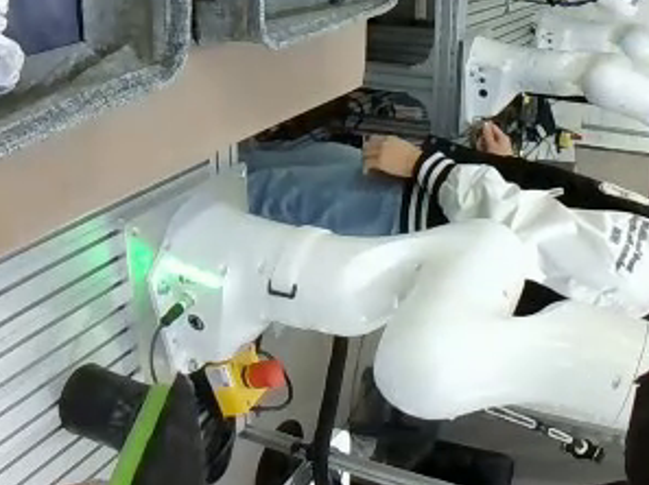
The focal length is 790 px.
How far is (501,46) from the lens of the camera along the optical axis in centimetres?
192.2

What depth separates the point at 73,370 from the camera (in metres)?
0.82

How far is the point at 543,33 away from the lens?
197.6 cm

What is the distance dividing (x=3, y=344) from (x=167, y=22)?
373 mm

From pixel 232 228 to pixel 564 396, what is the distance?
0.41 metres

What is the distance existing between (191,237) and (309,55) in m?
0.24

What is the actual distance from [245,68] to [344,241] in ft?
0.74

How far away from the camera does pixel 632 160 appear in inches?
108.29

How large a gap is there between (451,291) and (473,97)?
1.27 m

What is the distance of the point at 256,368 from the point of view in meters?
1.01

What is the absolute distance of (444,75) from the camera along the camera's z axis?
1.87 m

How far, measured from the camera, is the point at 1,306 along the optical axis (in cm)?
71.0

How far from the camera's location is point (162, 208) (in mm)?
903

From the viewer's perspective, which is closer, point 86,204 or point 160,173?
point 86,204

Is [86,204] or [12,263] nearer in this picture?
[86,204]

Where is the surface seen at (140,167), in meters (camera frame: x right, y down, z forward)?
(-0.151, -0.060, 0.638)

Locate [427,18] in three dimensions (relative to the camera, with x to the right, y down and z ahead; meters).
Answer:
(0.253, -0.556, 1.906)

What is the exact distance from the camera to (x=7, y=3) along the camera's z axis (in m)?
0.44

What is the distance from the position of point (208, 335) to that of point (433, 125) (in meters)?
1.20

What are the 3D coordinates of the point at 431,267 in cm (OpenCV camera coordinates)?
(10.8, 2.6, 79.4)
